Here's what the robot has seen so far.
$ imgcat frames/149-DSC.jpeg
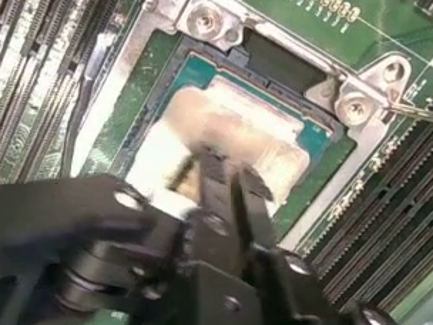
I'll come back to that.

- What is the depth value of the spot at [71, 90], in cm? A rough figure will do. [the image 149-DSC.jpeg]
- 15cm
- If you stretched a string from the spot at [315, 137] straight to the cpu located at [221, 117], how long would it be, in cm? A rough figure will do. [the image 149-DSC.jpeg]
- 3cm
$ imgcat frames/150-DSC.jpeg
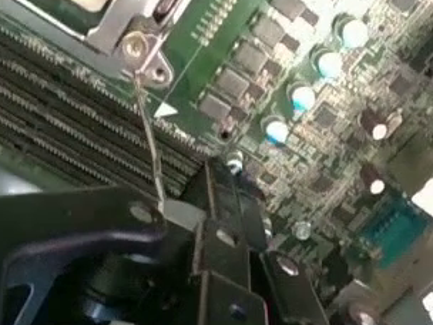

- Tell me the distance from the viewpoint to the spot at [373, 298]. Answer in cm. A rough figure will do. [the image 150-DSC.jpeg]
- 22cm
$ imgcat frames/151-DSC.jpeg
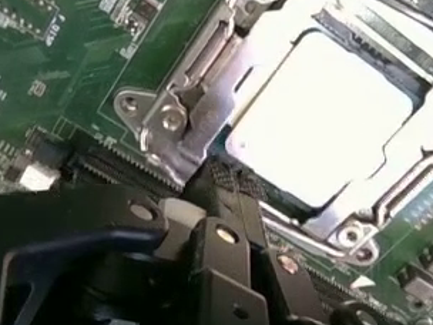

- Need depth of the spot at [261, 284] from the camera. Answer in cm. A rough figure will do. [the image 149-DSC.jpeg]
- 12cm
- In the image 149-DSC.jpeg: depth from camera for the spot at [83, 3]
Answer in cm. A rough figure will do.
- 14cm
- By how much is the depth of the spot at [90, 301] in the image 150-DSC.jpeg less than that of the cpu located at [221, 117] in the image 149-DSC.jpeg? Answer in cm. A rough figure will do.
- 5cm
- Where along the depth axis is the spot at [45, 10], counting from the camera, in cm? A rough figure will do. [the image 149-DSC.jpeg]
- 14cm
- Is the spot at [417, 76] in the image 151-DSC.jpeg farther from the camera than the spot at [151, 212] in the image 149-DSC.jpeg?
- Yes
